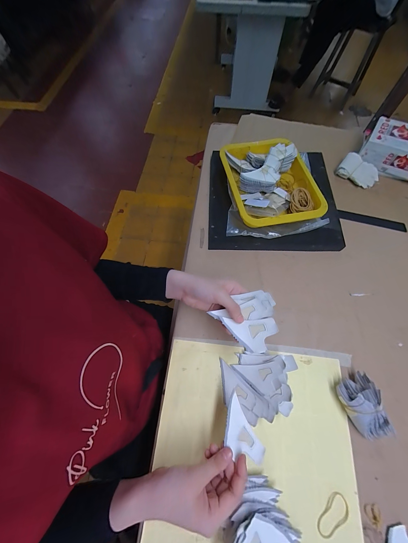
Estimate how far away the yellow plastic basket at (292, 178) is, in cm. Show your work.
Edges: (261, 141), (287, 224)
True span ≈ 21.2 cm
Span in pixels = sqrt((287 - 261)^2 + (224 - 141)^2) = 87 px
Focal length ≈ 210 px
Depth = focal length * true span / span in pixels = 210 * 21.2 / 87 = 51.2 cm
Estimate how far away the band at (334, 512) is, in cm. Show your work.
Edges: (344, 496), (323, 538)
True span ≈ 6.9 cm
Span in pixels = sqrt((344 - 323)^2 + (538 - 496)^2) = 47 px
Depth = focal length * true span / span in pixels = 210 * 6.9 / 47 = 30.8 cm
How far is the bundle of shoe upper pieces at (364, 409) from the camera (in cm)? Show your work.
Edges: (348, 373), (381, 438)
True span ≈ 11.6 cm
Span in pixels = sqrt((381 - 348)^2 + (438 - 373)^2) = 73 px
Depth = focal length * true span / span in pixels = 210 * 11.6 / 73 = 33.4 cm
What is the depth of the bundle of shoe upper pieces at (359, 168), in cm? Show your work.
Edges: (341, 161), (377, 181)
True span ≈ 11.0 cm
Span in pixels = sqrt((377 - 341)^2 + (181 - 161)^2) = 41 px
Depth = focal length * true span / span in pixels = 210 * 11.0 / 41 = 56.3 cm
